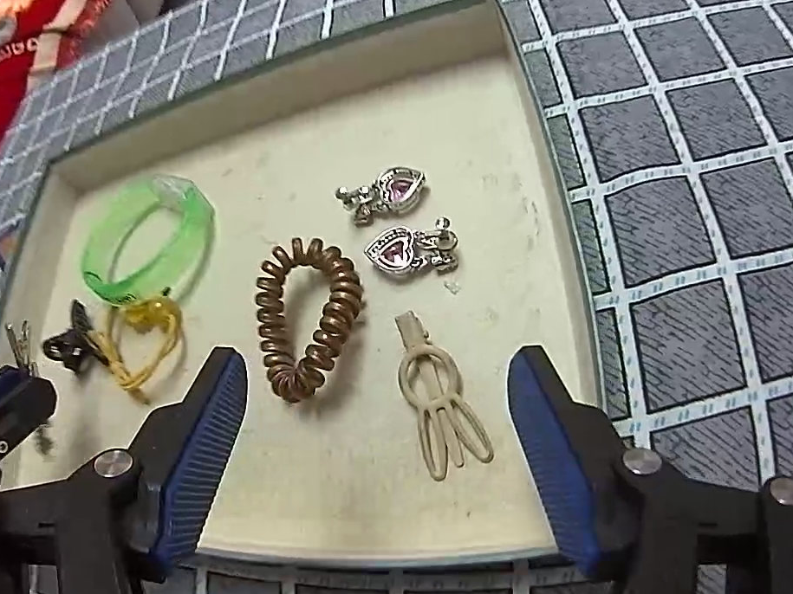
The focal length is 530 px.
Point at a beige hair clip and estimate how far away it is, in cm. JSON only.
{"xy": [446, 404], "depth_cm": 16.2}
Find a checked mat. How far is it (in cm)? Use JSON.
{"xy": [780, 196], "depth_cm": 15.3}
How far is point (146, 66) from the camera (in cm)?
38.5
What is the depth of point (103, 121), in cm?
36.6
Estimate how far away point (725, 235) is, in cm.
15.6
